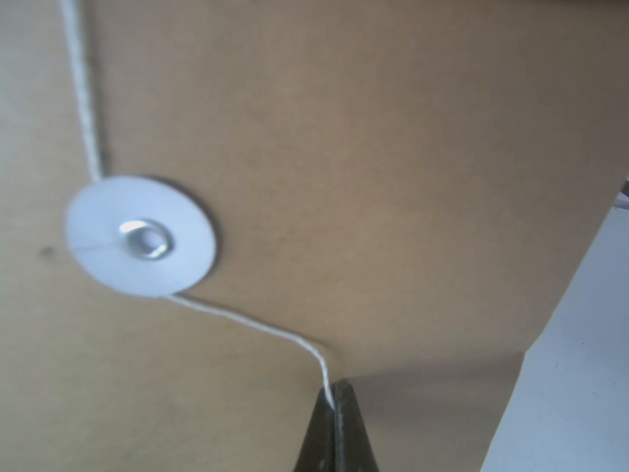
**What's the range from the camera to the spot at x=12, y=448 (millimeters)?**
Roughly 77 mm

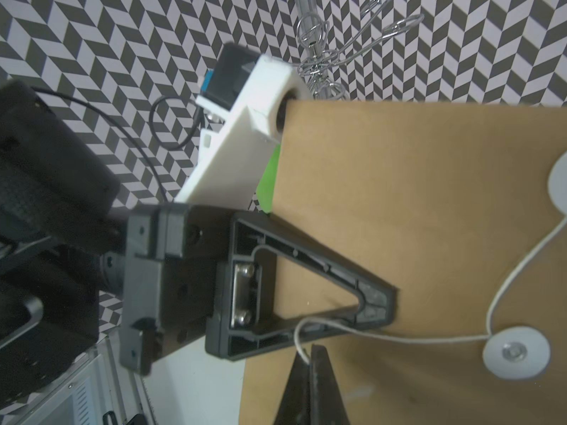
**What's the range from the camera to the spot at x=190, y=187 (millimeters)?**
Roughly 117 mm

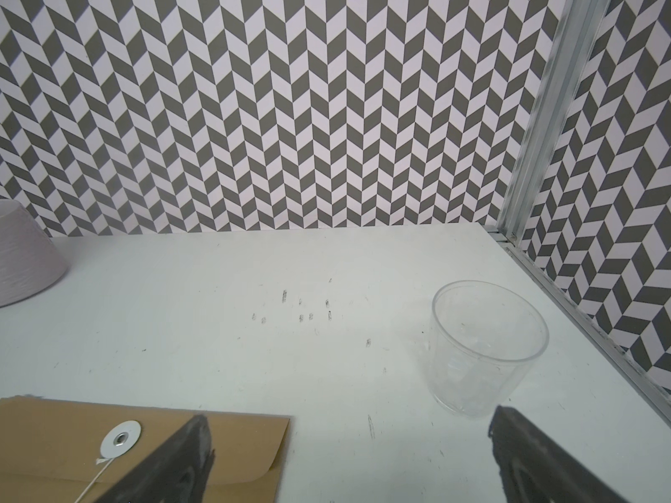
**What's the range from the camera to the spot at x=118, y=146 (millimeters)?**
Roughly 421 mm

